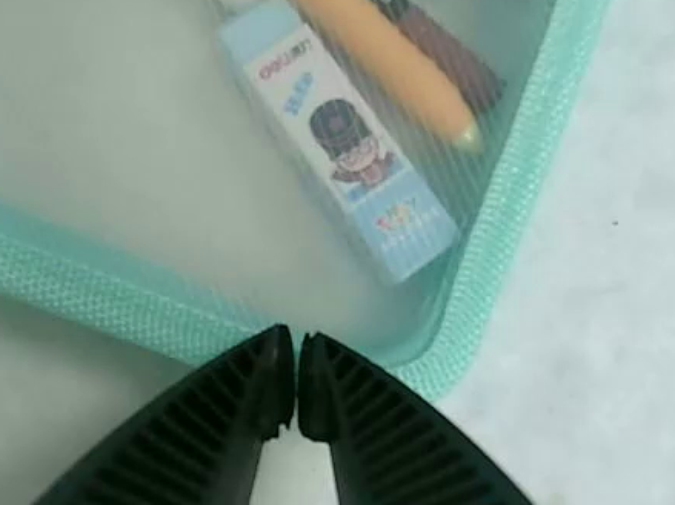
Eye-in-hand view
Let me check the distance from the surface at (x=474, y=453) to the surface at (x=159, y=481). Use meters. A rough figure will do. Reply in plain English.
Straight line: 0.04 meters.

Would you say the surface at (x=185, y=429) or the surface at (x=149, y=257) is farther from the camera? Reply in plain English.
The surface at (x=149, y=257) is deeper.

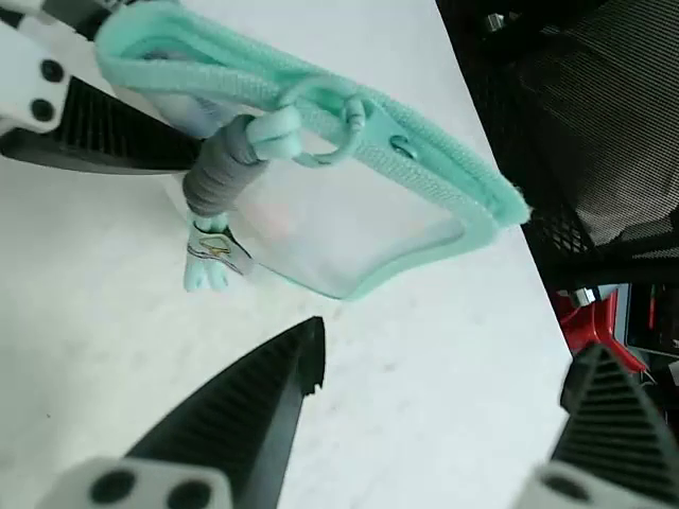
Let me check the distance from the surface at (x=585, y=410) to the surface at (x=508, y=107). Use meters. A rough figure will do. Reply in plain English.
Straight line: 0.77 meters.

Would you say the surface at (x=585, y=410) or the surface at (x=179, y=147) is farther from the camera? Reply in plain English.
The surface at (x=179, y=147) is deeper.

